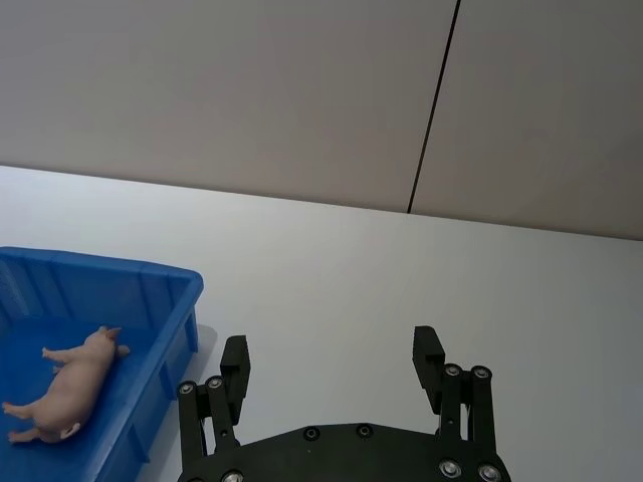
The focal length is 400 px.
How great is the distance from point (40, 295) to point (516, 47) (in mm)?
533

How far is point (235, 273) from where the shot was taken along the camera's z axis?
426 millimetres

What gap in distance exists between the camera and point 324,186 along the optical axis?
0.553 m

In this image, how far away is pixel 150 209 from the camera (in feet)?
1.684

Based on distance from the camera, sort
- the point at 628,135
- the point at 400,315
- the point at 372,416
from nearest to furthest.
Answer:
the point at 372,416 → the point at 400,315 → the point at 628,135

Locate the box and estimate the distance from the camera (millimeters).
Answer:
[100, 265], 315 millimeters

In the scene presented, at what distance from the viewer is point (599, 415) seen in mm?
317

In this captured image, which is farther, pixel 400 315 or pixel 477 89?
pixel 477 89

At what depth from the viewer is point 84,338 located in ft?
1.099

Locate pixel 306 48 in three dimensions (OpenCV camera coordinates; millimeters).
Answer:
(-15, -223, 454)

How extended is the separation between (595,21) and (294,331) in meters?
0.444

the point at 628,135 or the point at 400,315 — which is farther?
the point at 628,135

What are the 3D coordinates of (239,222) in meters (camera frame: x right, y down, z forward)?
(-0.102, -0.024, 0.506)

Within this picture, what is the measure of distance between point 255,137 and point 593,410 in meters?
0.460

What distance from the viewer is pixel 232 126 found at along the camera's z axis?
1.694ft

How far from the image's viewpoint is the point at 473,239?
0.513 meters

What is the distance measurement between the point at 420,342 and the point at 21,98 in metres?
0.615

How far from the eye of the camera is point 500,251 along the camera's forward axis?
49.6 cm
